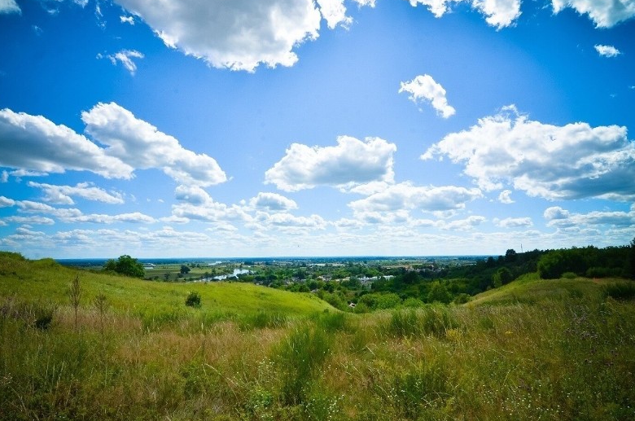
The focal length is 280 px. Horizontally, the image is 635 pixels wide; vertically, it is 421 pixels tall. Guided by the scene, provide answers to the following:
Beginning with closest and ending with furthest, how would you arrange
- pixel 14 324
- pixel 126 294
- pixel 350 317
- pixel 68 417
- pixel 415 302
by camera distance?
pixel 68 417 → pixel 14 324 → pixel 350 317 → pixel 126 294 → pixel 415 302

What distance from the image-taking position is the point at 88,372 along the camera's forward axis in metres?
4.16

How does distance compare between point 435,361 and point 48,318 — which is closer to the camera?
point 435,361

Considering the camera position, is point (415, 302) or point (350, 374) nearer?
point (350, 374)

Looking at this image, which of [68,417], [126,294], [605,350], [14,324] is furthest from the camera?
[126,294]

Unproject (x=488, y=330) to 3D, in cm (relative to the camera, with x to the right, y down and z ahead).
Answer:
(404, 286, 634)

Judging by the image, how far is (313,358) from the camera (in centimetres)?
501

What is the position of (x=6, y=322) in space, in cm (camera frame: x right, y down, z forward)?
(-673, 247, 611)

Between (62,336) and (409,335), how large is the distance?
7.53 meters

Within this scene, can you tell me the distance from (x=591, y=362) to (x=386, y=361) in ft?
10.1

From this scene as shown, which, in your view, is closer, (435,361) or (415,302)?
(435,361)

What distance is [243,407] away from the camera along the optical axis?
382 centimetres

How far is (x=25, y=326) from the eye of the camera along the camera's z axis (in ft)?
20.8

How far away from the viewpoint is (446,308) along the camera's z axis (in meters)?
8.85

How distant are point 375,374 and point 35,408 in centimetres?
452

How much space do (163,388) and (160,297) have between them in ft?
117

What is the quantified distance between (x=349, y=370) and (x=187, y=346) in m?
3.51

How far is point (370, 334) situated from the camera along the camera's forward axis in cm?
686

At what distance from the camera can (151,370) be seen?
4.52 metres

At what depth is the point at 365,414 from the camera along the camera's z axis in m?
3.40

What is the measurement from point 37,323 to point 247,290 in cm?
5214

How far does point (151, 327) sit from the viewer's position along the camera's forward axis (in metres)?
7.95

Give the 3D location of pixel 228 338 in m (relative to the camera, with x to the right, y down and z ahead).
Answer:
(-2.04, 2.98, 6.34)
